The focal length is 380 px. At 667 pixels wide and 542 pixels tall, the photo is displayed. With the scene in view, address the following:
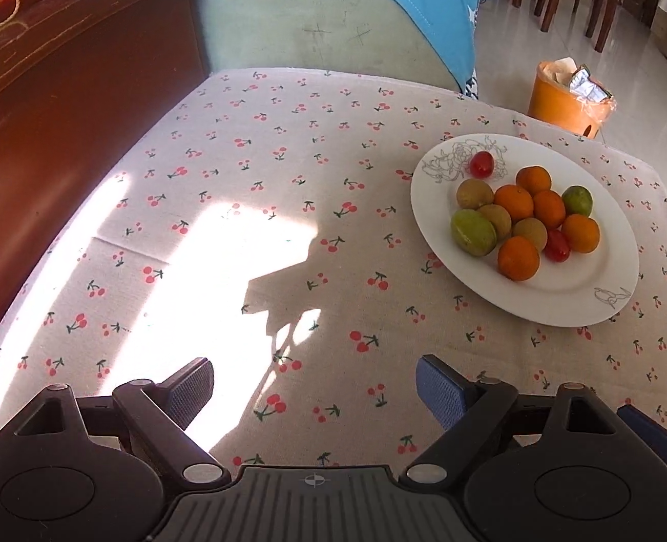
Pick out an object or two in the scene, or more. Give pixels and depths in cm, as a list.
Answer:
- orange waste bin (567, 100): 62.9 cm
- dark wooden cabinet (18, 130): 20.7 cm
- blue cover (433, 5): 31.1 cm
- white plate (571, 294): 23.7 cm
- cherry-print tablecloth (265, 203): 29.6 cm

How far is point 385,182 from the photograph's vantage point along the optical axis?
0.314 meters

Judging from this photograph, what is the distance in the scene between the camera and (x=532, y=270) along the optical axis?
0.233 metres

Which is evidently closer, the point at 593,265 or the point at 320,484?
the point at 320,484

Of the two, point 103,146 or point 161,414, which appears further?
point 103,146

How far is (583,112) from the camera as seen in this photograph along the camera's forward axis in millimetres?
627

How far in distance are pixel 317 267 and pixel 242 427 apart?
11.7 centimetres

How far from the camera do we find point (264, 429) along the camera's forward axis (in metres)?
0.200

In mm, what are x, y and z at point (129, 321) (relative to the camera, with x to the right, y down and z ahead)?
(-138, 34, 233)

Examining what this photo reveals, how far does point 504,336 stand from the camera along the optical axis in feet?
0.756

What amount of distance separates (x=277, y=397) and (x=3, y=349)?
0.224 m

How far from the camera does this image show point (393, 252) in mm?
271

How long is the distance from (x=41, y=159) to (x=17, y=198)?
0.130 feet

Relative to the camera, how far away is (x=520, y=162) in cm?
32.4

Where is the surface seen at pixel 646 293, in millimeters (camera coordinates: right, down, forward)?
(268, 19, 246)

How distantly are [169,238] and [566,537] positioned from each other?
0.954 feet

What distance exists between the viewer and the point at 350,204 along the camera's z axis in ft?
0.976

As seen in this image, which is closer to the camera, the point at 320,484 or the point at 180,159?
the point at 320,484
